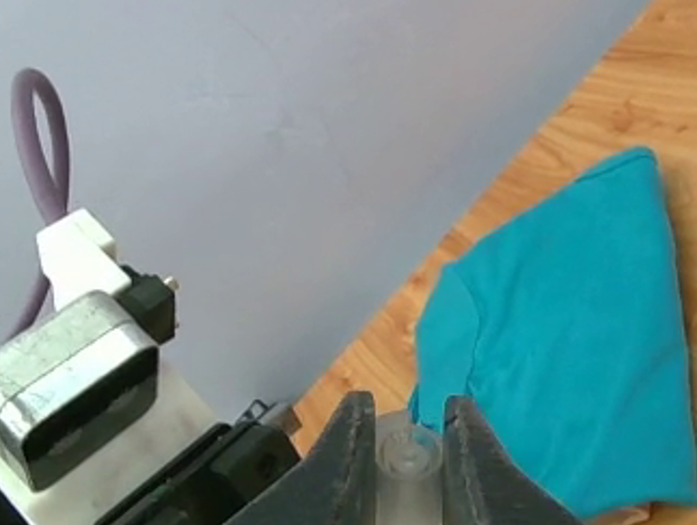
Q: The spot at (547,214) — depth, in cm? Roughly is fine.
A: 66 centimeters
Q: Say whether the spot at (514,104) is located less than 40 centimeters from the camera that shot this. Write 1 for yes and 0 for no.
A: 0
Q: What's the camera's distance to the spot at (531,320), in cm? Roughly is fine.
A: 61 centimeters
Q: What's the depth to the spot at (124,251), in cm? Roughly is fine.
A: 79 centimeters
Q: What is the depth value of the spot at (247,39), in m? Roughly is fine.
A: 0.77 meters
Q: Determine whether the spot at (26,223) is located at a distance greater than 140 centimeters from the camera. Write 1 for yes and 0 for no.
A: 0
